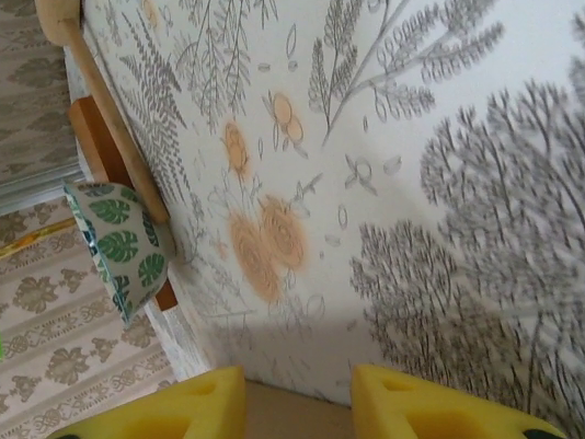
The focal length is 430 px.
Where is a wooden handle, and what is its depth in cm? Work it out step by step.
Position in the image: (138, 168)
Opposite edges: (68, 20), (162, 222)
Size in the image = sqrt((162 - 68)^2 + (222 - 20)^2) = 223 px
Actual size ≈ 15.3 cm
Depth = focal length * actual size / size in the image = 430 * 15.3 / 223 = 29.5 cm
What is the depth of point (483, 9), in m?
0.069
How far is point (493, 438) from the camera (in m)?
0.061
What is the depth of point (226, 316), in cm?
28.8
